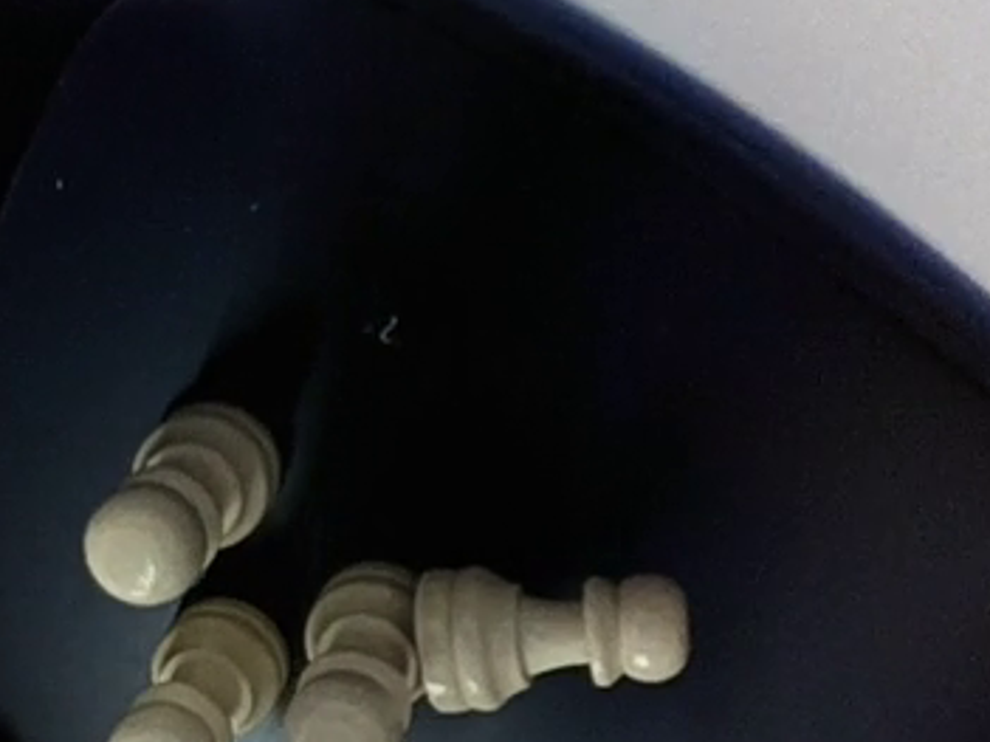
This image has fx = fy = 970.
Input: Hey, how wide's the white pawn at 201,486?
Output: 12 mm
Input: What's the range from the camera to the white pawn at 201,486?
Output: 94 mm
